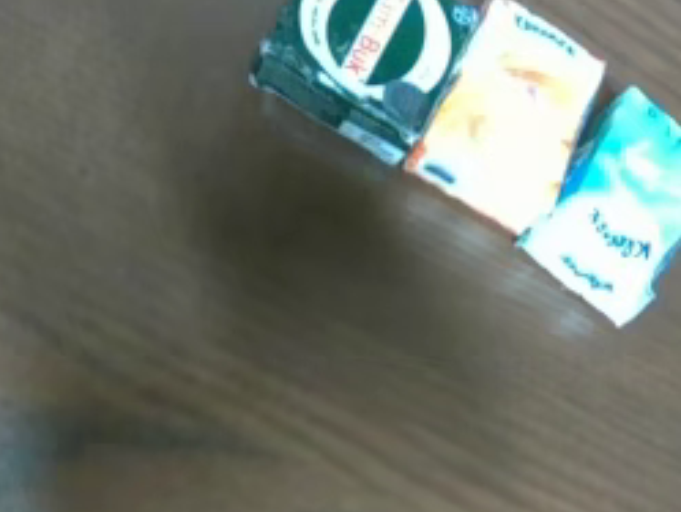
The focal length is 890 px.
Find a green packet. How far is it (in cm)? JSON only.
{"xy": [359, 50], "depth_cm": 30.5}
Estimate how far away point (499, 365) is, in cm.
32.0
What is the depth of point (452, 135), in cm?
30.5
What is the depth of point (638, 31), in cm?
37.8
